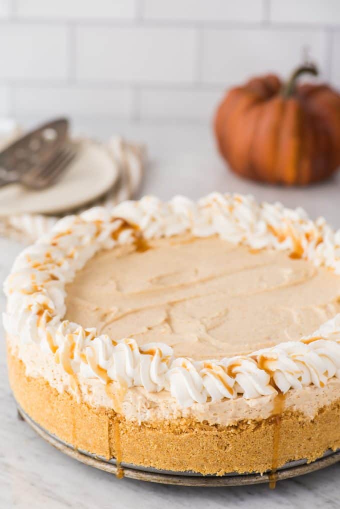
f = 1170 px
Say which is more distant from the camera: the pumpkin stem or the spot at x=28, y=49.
It would be the spot at x=28, y=49.
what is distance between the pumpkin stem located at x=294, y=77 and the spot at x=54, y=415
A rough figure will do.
The distance is about 47 cm.
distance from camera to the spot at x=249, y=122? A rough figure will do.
Roughly 109 cm from the viewpoint.
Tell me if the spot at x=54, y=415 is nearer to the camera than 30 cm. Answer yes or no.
No
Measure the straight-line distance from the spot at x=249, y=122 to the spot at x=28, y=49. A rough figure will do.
Approximately 32 cm.
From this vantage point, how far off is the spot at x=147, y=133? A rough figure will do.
127 cm, roughly.
